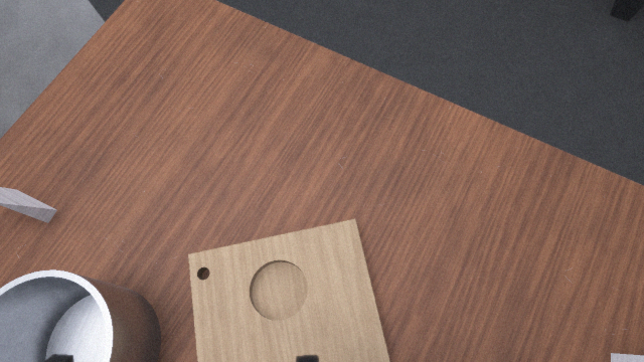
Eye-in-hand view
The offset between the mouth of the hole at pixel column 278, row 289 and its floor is 0.9 centimeters.
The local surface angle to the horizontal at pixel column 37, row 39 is 90 deg.
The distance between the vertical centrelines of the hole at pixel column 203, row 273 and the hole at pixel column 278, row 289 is 5.6 centimeters.
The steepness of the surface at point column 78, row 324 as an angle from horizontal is 0 deg.
